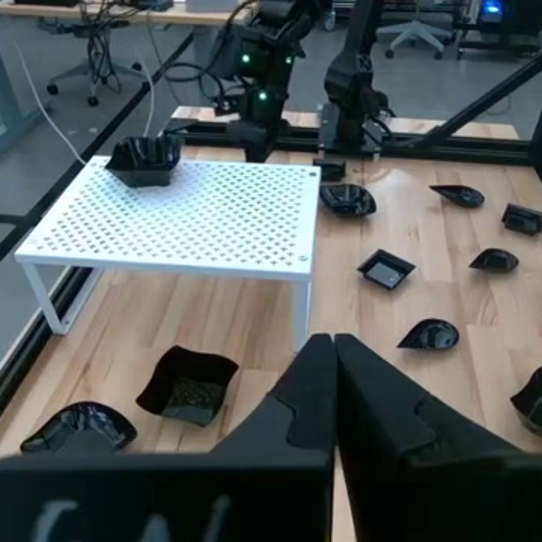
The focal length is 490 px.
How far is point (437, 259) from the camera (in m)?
0.74
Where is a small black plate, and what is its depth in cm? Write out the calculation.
Location: (386, 270)
Endpoints: (367, 260), (402, 278)
Apparent size = sqrt((402 - 367)^2 + (278 - 260)^2) = 39 px
Real size ≈ 5.6 cm
Distance = focal length * real size / apparent size = 490 * 5.6 / 39 = 70.4 cm
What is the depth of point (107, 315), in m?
0.64
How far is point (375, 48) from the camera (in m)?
3.89
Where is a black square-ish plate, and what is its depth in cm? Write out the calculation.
Location: (185, 390)
Endpoints: (154, 370), (223, 400)
Apparent size = sqrt((223 - 154)^2 + (400 - 370)^2) = 75 px
Real size ≈ 8.5 cm
Distance = focal length * real size / apparent size = 490 * 8.5 / 75 = 55.5 cm
